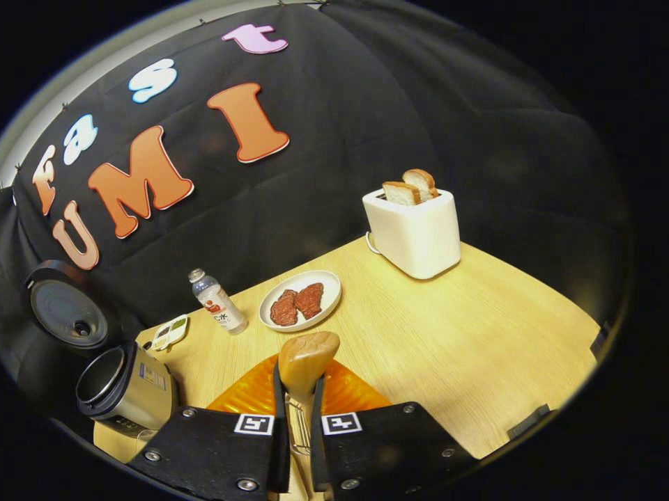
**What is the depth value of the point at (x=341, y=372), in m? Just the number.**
0.110

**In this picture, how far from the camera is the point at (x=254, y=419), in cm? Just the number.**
5.7

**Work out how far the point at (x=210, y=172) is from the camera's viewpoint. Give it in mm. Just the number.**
546

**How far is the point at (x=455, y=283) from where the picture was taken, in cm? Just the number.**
37.3

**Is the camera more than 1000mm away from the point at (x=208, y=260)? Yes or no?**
No.

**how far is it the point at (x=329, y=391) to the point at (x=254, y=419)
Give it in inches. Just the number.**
1.8

